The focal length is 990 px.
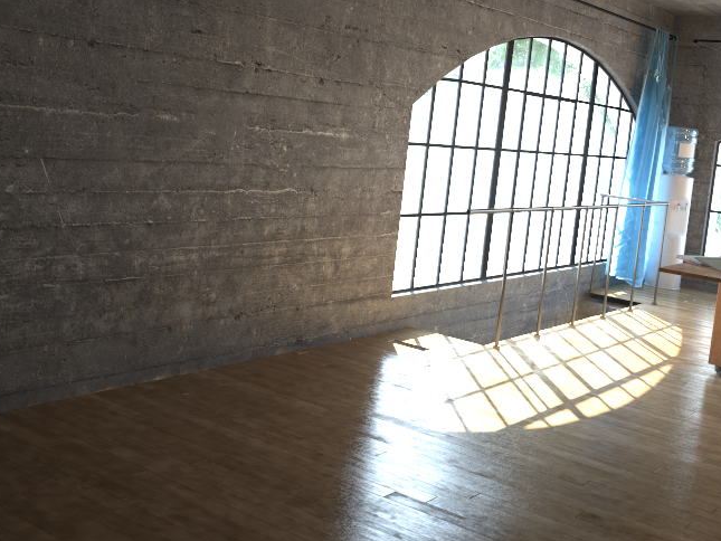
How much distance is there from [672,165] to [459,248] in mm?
12100

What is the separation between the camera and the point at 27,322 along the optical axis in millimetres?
3878

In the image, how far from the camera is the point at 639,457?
419 centimetres

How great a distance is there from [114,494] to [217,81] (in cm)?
202

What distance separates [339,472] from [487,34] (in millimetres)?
3685

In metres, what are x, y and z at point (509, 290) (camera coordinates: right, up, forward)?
(1.09, -0.14, 7.28)

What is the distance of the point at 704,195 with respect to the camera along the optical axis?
30.0 feet

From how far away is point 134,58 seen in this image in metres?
4.05

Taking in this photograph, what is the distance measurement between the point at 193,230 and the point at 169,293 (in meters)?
0.31

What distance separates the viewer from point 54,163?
3829mm

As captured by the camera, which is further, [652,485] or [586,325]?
[586,325]

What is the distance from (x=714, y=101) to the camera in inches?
355

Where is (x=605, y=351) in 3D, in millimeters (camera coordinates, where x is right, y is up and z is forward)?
(1503, -492, 6159)

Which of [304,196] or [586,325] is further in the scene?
[586,325]

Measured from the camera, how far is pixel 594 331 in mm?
6745

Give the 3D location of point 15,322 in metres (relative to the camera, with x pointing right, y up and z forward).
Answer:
(-1.34, -0.20, 3.83)

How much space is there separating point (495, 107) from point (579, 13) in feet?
89.1

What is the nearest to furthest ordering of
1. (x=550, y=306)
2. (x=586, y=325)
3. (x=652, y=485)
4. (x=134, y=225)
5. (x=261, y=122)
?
(x=652, y=485) → (x=134, y=225) → (x=261, y=122) → (x=586, y=325) → (x=550, y=306)

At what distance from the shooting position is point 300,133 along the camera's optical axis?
5020 millimetres

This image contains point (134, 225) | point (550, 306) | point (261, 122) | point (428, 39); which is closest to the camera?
point (134, 225)

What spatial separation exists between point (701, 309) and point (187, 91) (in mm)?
5346

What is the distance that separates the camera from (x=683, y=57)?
9147 millimetres

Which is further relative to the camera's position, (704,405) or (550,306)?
(550,306)
